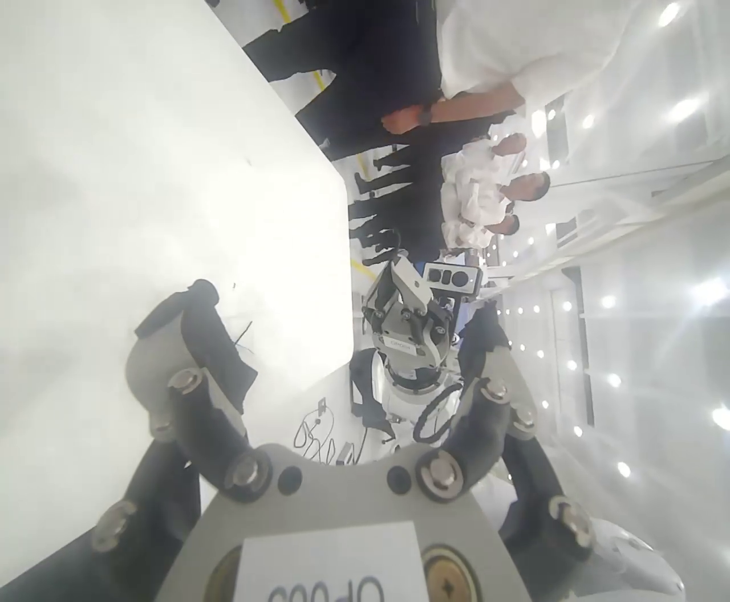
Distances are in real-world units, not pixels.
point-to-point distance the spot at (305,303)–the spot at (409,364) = 0.353 metres
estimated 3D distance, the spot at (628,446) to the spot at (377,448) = 3.986 metres
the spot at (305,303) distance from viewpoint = 0.566 metres
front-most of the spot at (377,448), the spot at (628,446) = the spot at (377,448)
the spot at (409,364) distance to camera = 0.257 metres
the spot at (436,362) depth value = 0.237 metres
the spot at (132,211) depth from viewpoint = 0.255 metres
